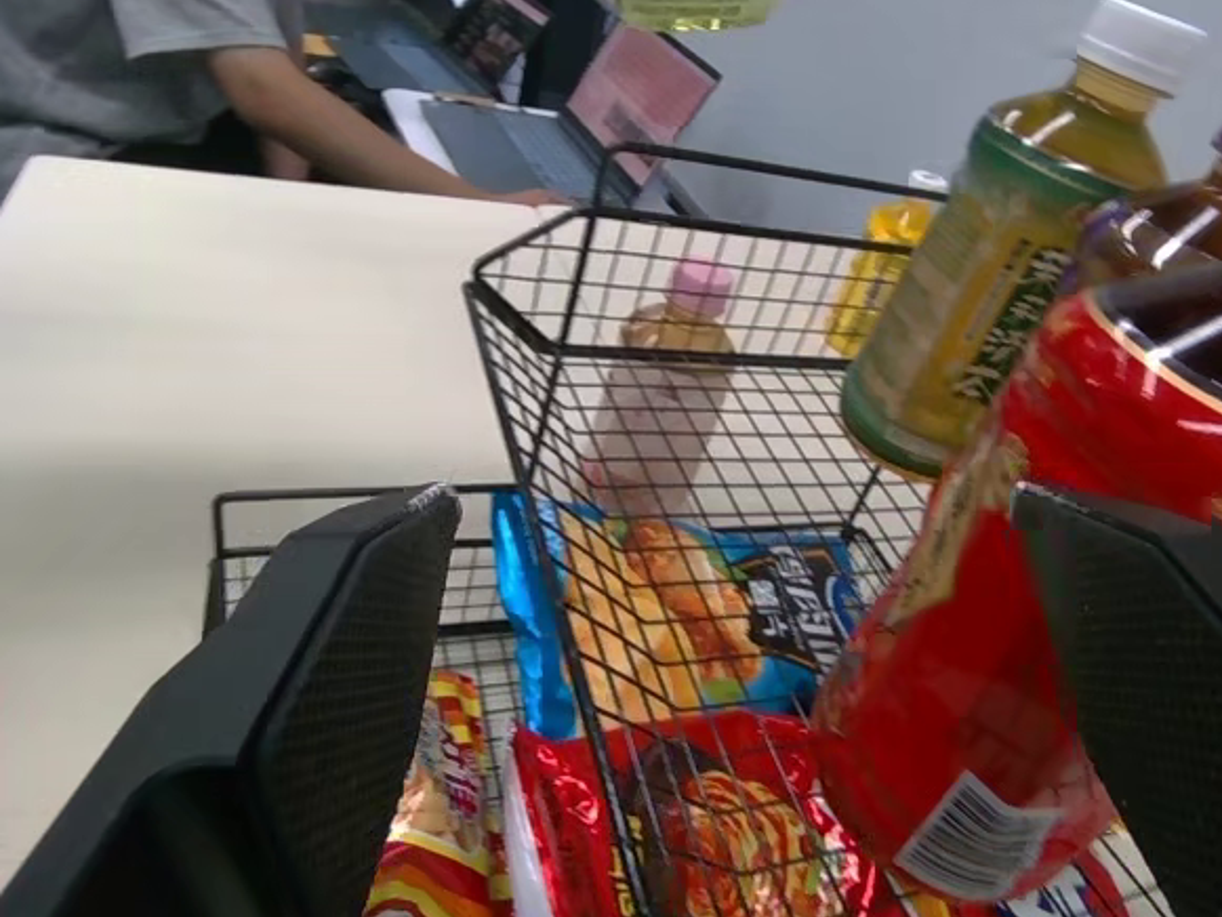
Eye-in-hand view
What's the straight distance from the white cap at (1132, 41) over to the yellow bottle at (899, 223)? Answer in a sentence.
The straight-line distance between the white cap at (1132, 41) and the yellow bottle at (899, 223) is 40.9 centimeters.
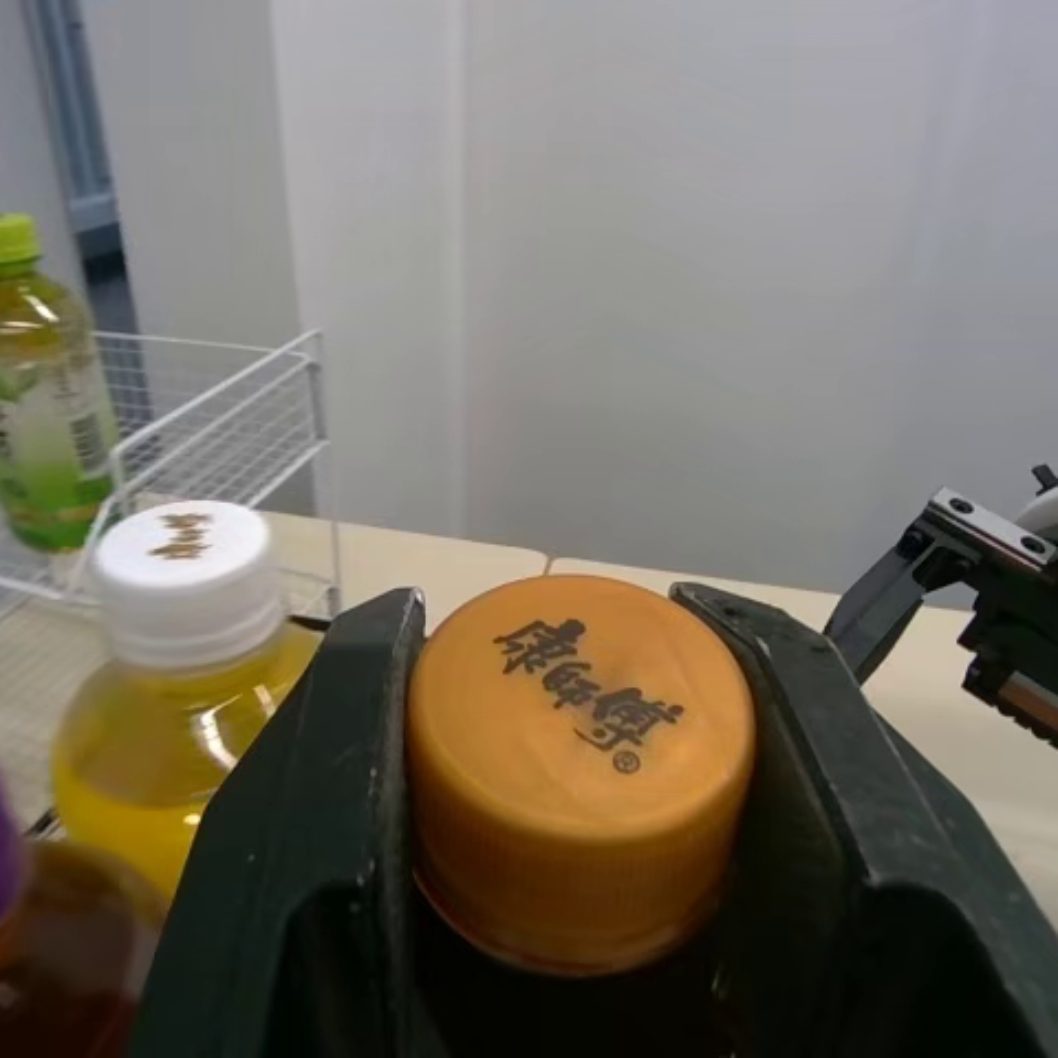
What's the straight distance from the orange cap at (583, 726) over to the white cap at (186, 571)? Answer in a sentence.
The straight-line distance between the orange cap at (583, 726) and the white cap at (186, 571) is 9.2 centimeters.
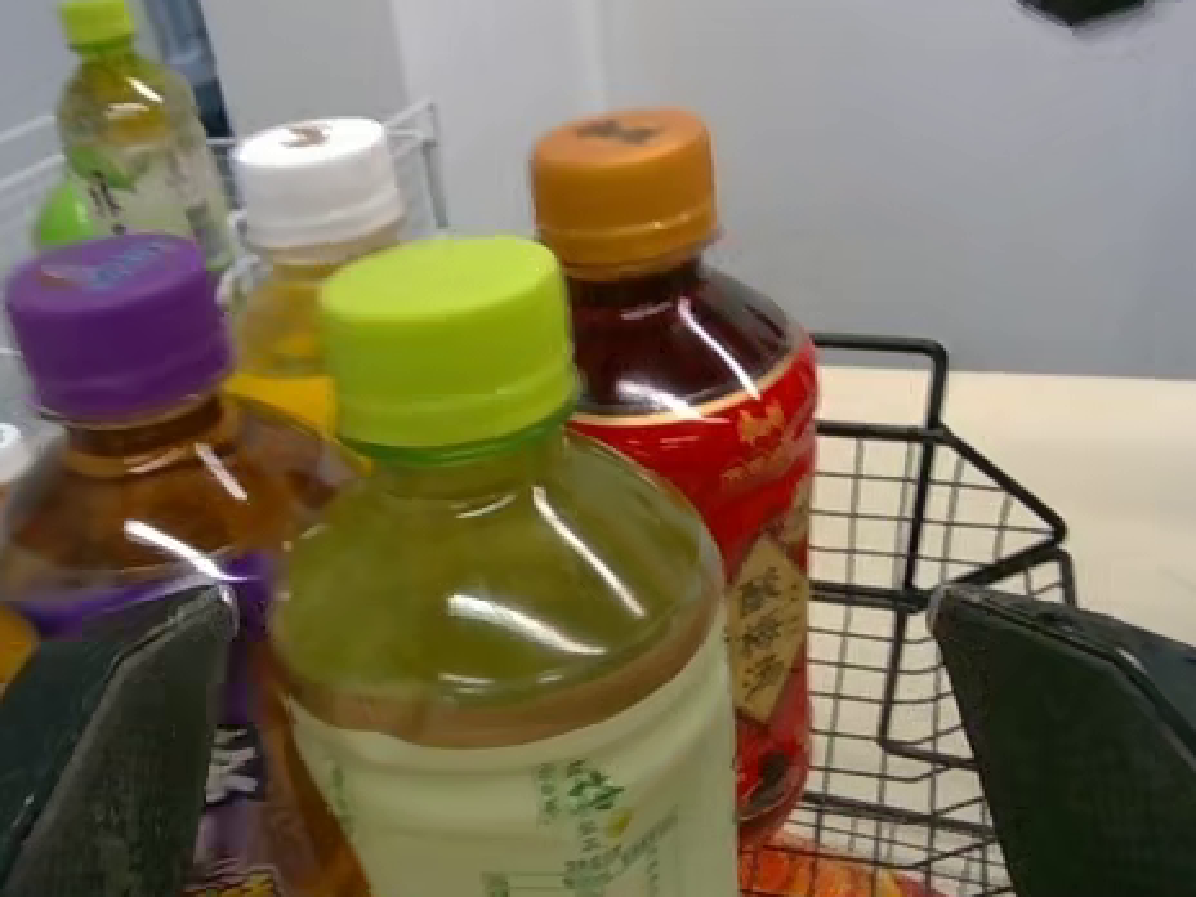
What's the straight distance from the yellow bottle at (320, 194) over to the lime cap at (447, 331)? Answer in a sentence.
The straight-line distance between the yellow bottle at (320, 194) and the lime cap at (447, 331) is 8.3 centimeters.
